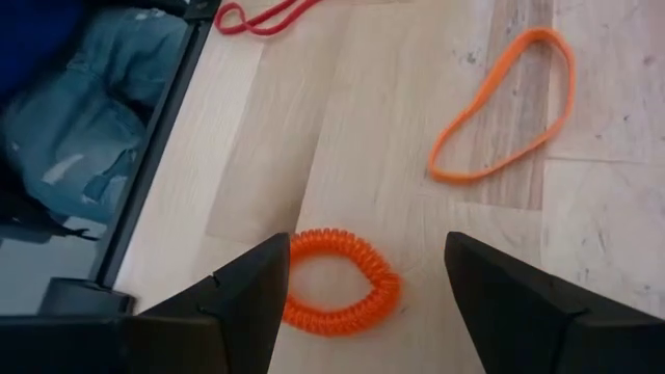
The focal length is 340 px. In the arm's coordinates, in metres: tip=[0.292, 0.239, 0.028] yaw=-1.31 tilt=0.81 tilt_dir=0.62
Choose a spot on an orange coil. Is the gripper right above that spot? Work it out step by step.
Orange coil: pixel (342, 281)
Spot straight below the gripper: (383, 258)
Gap right in the image ≈ -0.018 m
Gap up in the image ≈ -0.008 m
Image right, in the arm's axes = (cos(yaw), sin(yaw)) = (cos(-1.31), sin(-1.31)) = (0.258, -0.966)
Image up, in the arm's axes = (-sin(yaw), cos(yaw)) = (0.966, 0.258)
Move = gap right × image right + gap up × image up = -0.018 × (0.258, -0.966) + (-0.008) × (0.966, 0.258) = (-0.012, 0.015) m
Goal = tip + move = (0.292, 0.239) + (-0.012, 0.015) = (0.280, 0.254) m
Distance to move = √((-0.012)² + 0.015²) = 0.019 m
Lined up (within 0.02 m)? 0.019 < 0.02, so yes
